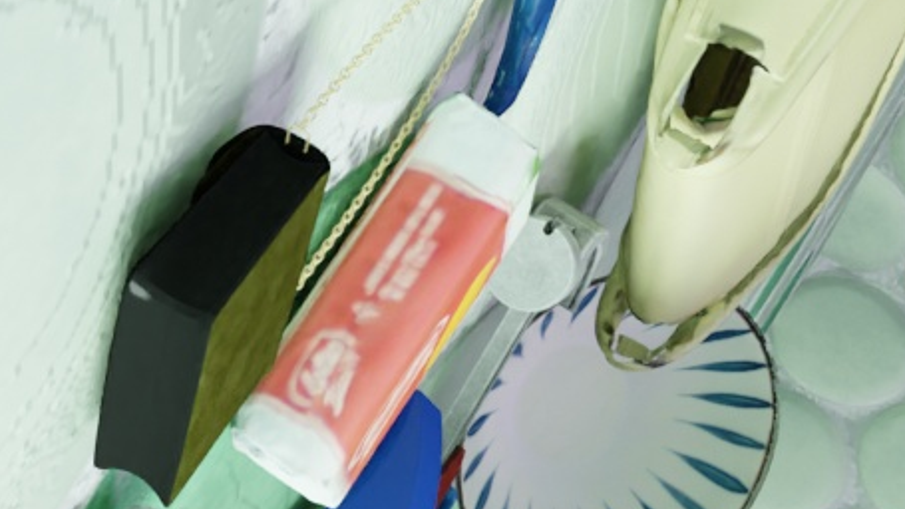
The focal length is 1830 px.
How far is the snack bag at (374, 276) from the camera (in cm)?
52.8
